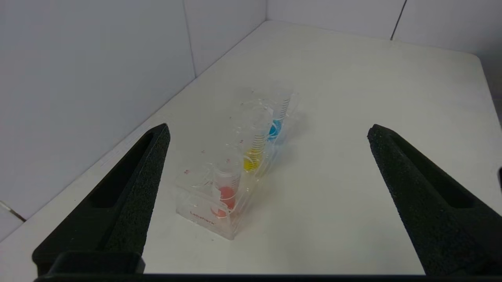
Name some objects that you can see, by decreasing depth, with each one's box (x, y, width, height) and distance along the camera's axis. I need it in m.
tube with yellow liquid: [242, 105, 31, 67]; 0.365 m
tube with red liquid: [211, 154, 32, 64]; 0.258 m

